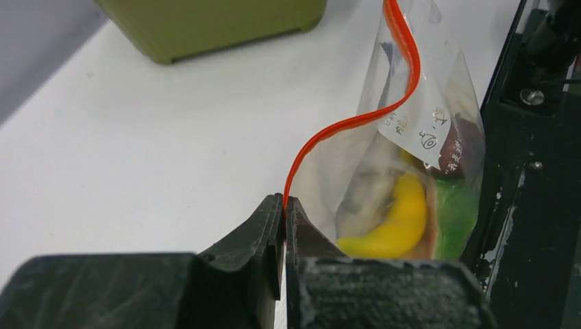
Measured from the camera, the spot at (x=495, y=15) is 19.1 inches away.
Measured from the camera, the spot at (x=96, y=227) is 16.3 inches away.
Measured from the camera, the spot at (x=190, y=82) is 19.8 inches away.
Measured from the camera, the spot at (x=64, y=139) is 19.2 inches away.
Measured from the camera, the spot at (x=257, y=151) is 17.1 inches away.
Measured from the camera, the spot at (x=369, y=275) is 1.3 inches away.
